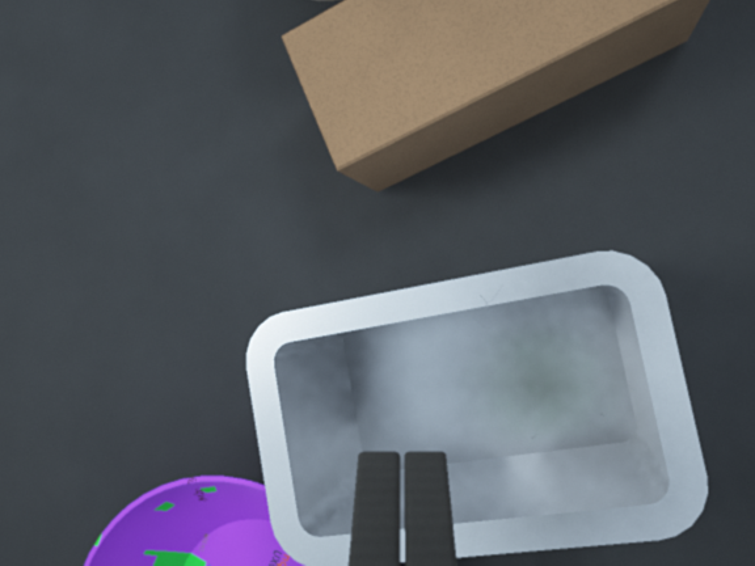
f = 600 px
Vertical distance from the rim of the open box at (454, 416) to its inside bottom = 5.7 cm
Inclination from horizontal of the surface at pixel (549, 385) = 0°
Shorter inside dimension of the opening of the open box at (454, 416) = 5.2 cm
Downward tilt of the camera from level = 73°
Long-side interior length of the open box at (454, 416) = 9.4 cm
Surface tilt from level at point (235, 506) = 44°
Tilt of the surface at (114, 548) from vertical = 32°
